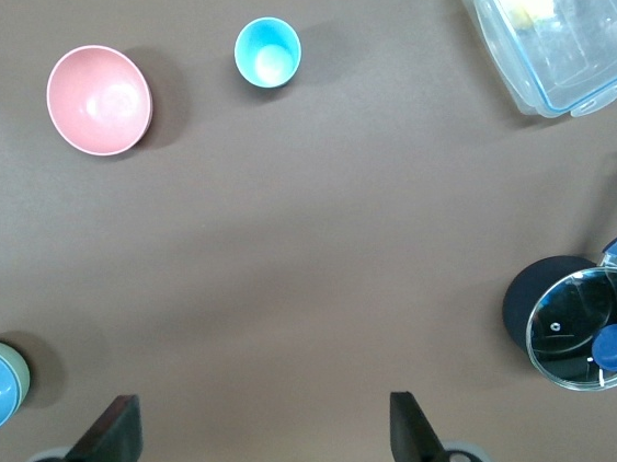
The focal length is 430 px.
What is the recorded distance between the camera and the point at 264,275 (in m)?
0.63

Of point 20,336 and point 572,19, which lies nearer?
point 572,19

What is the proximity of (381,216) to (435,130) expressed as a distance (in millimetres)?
136

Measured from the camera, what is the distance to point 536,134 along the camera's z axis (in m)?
0.58

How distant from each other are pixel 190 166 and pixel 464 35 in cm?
40.7

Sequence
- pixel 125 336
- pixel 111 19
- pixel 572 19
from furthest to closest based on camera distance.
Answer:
pixel 125 336, pixel 111 19, pixel 572 19

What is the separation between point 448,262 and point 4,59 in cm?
68.8

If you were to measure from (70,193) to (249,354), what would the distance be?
0.36 metres

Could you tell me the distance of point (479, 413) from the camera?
26.11 inches

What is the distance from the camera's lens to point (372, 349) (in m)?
0.65

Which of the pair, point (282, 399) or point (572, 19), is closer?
point (572, 19)

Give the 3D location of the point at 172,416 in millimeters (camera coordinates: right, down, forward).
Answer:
(-223, 305, 677)

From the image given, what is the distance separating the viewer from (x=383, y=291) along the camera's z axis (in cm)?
62.9

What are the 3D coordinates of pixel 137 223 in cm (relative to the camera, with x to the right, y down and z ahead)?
(-25.3, -1.0, 61.8)

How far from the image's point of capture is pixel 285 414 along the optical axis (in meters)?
0.67

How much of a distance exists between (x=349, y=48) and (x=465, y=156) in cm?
21.4

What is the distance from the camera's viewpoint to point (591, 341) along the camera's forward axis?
557 millimetres

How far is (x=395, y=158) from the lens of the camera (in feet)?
1.95

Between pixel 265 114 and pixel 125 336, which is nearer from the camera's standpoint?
pixel 265 114

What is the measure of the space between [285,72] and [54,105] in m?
0.30

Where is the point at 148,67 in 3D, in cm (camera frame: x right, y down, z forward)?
(-21.9, -22.4, 57.7)

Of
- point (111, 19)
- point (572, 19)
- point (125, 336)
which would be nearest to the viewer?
point (572, 19)

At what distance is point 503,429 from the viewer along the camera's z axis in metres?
0.67
